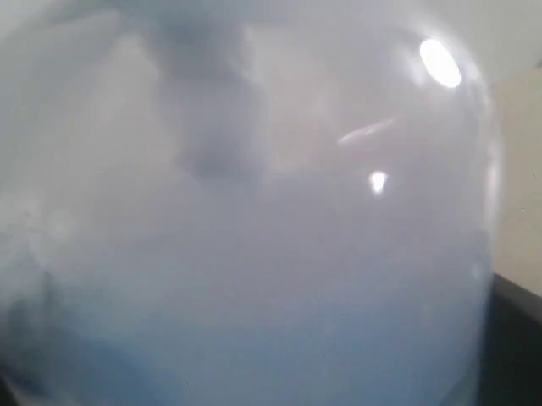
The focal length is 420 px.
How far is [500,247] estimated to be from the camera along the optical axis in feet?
0.978

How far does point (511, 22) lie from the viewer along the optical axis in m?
0.568

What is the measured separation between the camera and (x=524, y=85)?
2.037 feet

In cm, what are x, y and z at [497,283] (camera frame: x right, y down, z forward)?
(5.3, 2.3, 9.7)

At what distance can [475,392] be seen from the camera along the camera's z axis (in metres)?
0.099

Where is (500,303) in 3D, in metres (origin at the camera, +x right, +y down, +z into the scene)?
(0.049, 0.026, 0.090)

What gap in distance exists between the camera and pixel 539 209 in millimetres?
336

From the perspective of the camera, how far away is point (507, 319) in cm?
8.7

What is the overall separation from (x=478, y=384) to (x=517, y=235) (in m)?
0.250

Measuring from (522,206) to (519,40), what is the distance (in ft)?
1.198

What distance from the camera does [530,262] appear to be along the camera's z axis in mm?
280

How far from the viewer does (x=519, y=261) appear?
28.2 cm

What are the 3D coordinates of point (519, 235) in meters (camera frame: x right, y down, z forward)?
(0.183, 0.038, 0.309)

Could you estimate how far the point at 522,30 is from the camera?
1.925 ft

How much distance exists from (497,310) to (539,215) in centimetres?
28.8

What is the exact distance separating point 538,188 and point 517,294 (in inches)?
12.87
